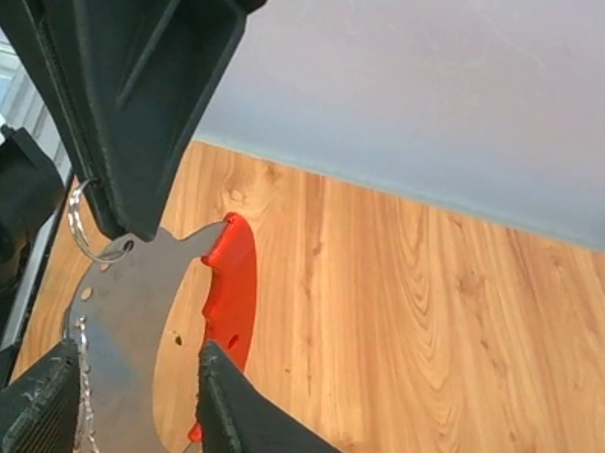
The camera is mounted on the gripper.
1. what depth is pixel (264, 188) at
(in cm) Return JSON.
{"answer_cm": 71.9}
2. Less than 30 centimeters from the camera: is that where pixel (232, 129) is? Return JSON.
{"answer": false}
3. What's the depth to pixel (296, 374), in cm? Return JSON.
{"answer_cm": 58.4}
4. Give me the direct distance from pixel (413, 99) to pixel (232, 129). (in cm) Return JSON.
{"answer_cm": 20.5}
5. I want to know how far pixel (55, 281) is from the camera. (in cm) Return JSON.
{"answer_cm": 54.5}
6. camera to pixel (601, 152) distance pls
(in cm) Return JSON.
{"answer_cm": 83.0}
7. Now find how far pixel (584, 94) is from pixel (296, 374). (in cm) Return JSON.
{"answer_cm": 44.1}
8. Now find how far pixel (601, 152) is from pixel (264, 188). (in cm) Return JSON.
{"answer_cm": 39.2}
